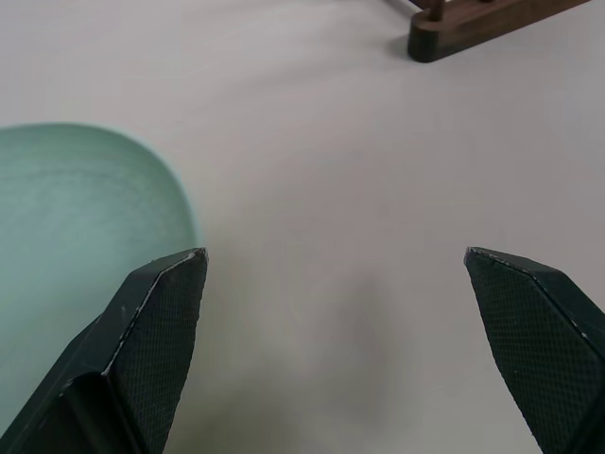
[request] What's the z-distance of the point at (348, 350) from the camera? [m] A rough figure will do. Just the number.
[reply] 0.13
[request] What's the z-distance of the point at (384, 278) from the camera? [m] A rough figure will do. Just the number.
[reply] 0.14
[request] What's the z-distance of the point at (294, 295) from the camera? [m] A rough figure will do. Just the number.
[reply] 0.14
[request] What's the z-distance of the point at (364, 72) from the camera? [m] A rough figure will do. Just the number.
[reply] 0.23
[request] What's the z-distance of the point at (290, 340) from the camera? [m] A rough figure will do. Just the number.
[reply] 0.13
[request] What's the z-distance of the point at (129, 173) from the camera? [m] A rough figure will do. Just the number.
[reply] 0.17
